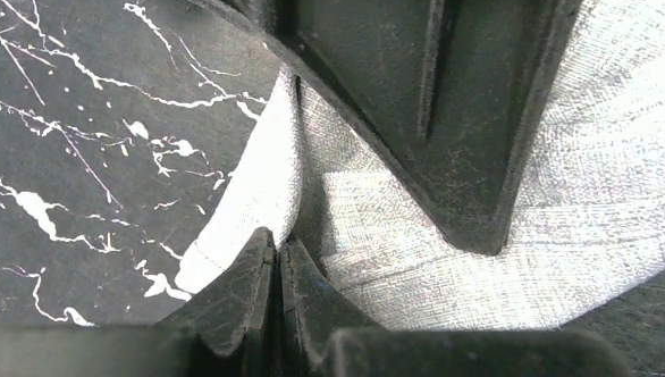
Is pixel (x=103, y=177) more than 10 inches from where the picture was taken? no
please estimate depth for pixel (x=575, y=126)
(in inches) Pixel (x=575, y=126) sits about 5.1 inches away.
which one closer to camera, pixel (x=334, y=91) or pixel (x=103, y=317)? Pixel (x=334, y=91), by the look of it.
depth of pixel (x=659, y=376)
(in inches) Depth: 5.7 inches.
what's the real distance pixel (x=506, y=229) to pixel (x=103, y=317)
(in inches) Looks like 6.5 inches.
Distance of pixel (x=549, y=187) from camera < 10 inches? yes
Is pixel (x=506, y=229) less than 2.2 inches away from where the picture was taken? no
